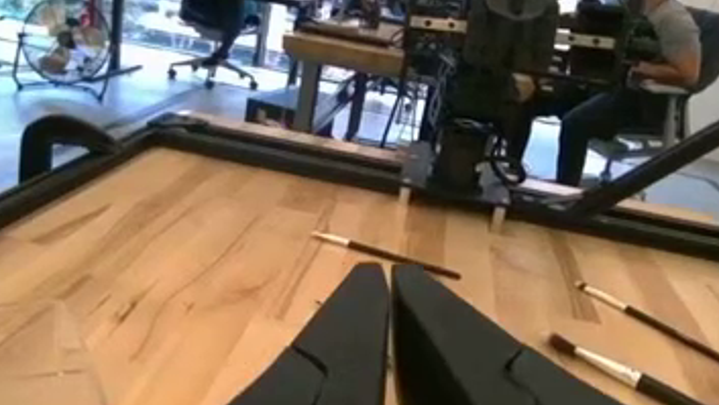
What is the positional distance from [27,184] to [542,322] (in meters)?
0.459

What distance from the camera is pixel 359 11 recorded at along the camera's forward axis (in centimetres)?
219.0

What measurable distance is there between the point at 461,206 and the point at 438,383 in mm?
693

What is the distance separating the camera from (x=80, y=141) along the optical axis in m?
0.681

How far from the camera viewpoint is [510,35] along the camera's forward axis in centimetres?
52.2

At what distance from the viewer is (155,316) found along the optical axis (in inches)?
17.53

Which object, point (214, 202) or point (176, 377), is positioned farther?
point (214, 202)

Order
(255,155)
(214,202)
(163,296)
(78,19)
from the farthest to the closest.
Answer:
(78,19), (255,155), (214,202), (163,296)

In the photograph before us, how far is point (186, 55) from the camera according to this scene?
4.165 metres

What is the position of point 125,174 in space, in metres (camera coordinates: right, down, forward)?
(-0.248, -0.030, 0.686)

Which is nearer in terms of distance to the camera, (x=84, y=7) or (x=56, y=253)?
(x=56, y=253)

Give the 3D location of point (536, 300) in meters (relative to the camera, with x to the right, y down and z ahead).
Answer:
(0.150, 0.083, 0.571)

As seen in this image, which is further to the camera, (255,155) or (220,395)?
(255,155)

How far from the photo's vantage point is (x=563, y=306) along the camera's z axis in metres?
0.571

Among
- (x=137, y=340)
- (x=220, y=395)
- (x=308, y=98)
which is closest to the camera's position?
(x=220, y=395)

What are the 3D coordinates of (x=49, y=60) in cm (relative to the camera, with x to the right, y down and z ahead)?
(-188.4, -86.7, 388.9)

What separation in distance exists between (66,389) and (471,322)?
342 mm

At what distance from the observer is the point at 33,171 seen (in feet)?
2.245

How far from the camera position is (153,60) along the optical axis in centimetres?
420.3

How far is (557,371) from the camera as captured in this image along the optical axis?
7.1 cm

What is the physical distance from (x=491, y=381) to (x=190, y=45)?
432.8 cm

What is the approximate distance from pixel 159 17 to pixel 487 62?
155.71 inches

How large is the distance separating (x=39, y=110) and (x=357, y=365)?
3.927 metres
